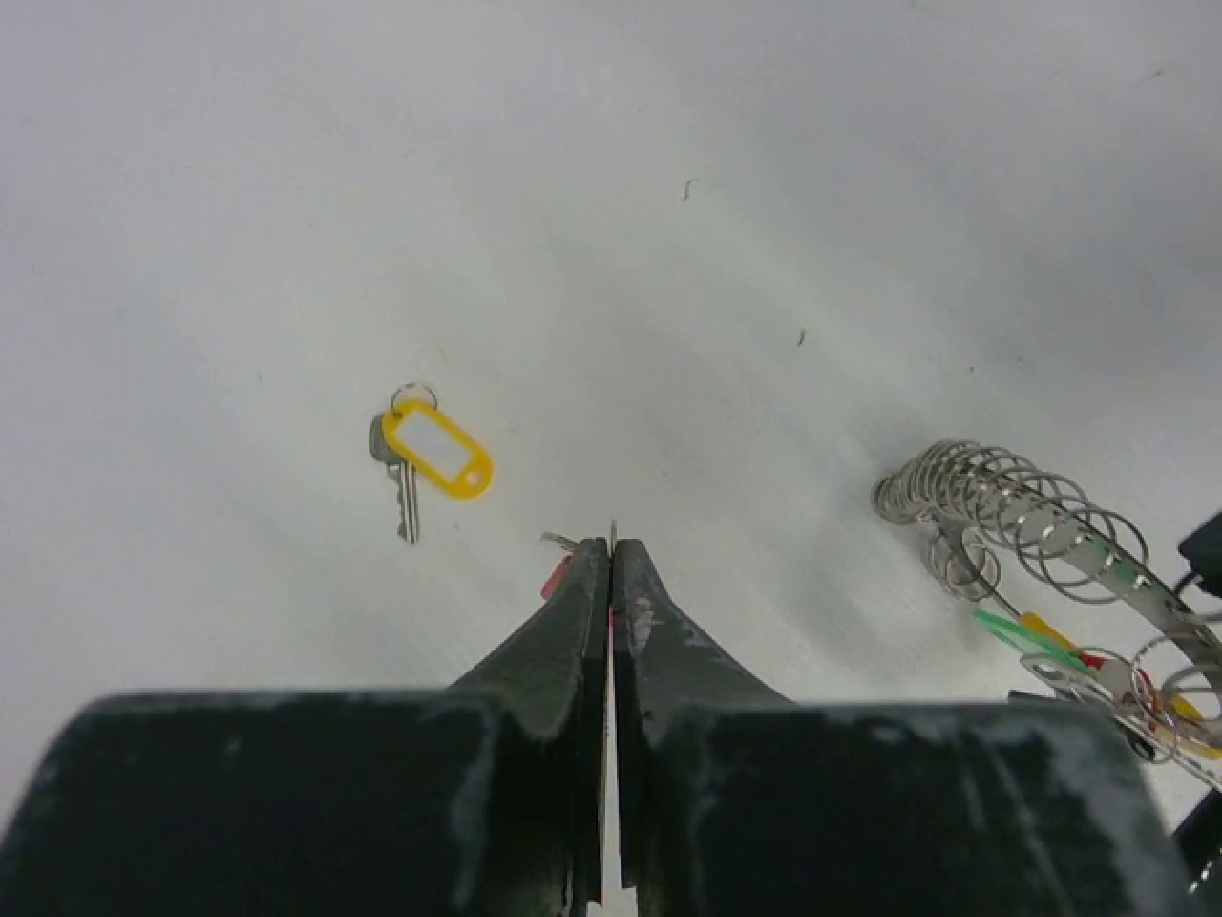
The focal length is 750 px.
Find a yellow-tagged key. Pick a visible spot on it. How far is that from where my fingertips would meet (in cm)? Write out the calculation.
Where the fingertips would meet: pixel (610, 553), depth ≈ 14.9 cm
Yellow-tagged key: pixel (417, 430), depth ≈ 29.0 cm
Ahead = object depth − fingertip depth = 29.0 − 14.9 = 14.1 cm
Right of the fingertips ≈ -7.8 cm
Down from the fingertips ≈ -2.9 cm
Straight-line distance = √(ahead² + right² + down²) = √(14.1² + (-7.8)² + (-2.9)²) = 16.4 cm
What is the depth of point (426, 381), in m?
0.30
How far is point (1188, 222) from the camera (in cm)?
30.7
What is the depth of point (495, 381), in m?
0.30
